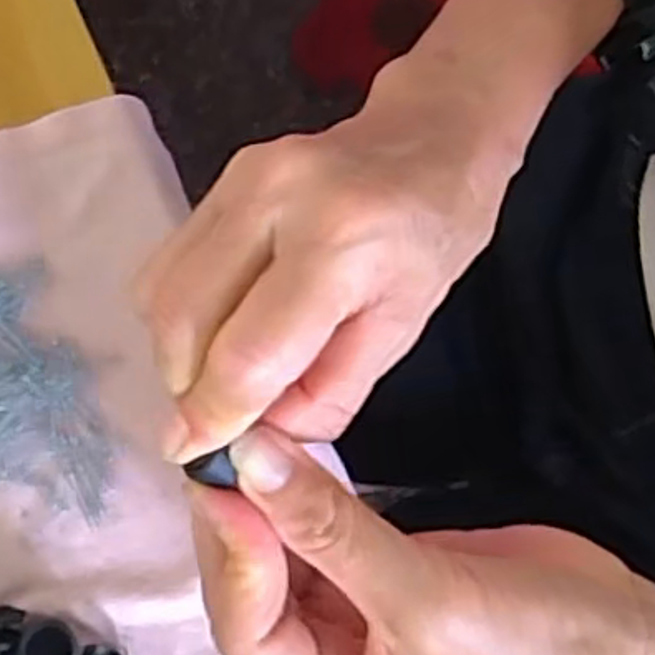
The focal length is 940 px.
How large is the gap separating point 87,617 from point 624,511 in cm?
24.4

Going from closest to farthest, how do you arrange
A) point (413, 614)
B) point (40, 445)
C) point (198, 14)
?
1. point (413, 614)
2. point (40, 445)
3. point (198, 14)

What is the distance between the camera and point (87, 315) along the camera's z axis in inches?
12.48

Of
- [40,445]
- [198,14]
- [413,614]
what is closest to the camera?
[413,614]

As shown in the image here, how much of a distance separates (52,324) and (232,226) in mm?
113

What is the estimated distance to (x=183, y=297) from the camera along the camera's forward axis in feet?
0.745

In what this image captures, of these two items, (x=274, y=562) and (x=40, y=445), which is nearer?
(x=274, y=562)

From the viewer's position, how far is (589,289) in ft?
1.421

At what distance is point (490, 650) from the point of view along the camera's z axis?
0.243 metres

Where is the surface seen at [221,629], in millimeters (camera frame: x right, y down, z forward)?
(-28, 76, 250)

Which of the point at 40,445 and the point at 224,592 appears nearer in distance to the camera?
the point at 224,592

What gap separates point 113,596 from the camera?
30.1 centimetres

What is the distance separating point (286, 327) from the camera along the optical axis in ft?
0.725

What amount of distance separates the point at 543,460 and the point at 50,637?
0.241m

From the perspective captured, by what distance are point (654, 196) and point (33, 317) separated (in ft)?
0.791

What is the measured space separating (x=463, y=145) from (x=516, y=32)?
4.9cm

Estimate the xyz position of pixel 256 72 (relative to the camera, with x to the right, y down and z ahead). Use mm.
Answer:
(-73, -265, 951)

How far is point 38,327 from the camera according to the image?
0.311 meters

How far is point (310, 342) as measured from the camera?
22.7cm

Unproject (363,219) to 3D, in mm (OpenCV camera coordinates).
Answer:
(9, -26, 226)

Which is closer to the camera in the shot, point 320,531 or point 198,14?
point 320,531

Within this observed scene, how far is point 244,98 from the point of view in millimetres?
954

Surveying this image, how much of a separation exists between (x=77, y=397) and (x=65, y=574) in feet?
0.180
